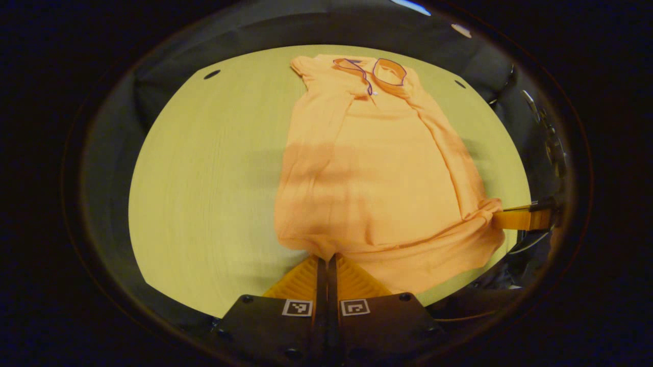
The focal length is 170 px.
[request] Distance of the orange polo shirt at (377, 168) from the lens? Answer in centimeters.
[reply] The depth is 17.4 centimeters.
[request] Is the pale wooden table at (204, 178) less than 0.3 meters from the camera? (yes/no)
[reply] yes
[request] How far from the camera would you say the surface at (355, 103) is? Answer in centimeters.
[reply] About 20.9 centimeters.
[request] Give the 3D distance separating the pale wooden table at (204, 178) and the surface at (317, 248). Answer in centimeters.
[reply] They're about 17.1 centimeters apart.
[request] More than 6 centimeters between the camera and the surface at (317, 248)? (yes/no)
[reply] yes
